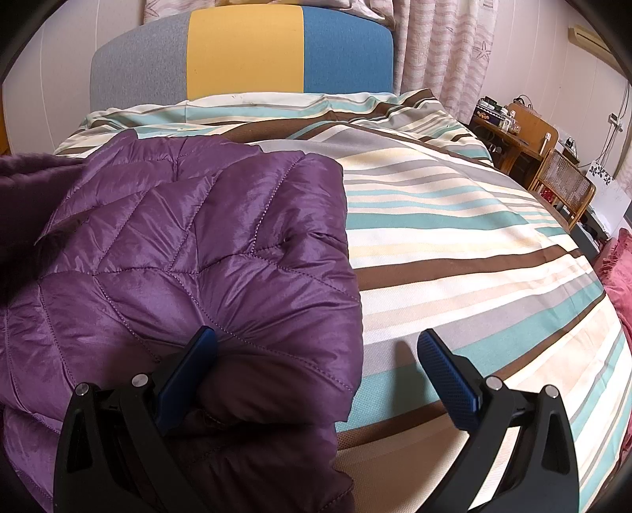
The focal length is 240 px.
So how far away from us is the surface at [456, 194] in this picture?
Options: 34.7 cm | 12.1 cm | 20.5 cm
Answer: 20.5 cm
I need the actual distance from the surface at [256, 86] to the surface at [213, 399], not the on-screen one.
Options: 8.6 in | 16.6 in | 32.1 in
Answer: 32.1 in
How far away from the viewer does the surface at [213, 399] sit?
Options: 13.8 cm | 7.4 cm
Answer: 7.4 cm
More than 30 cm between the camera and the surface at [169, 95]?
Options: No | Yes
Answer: Yes
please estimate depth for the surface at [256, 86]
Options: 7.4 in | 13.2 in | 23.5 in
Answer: 23.5 in
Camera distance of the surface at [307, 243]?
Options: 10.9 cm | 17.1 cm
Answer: 10.9 cm
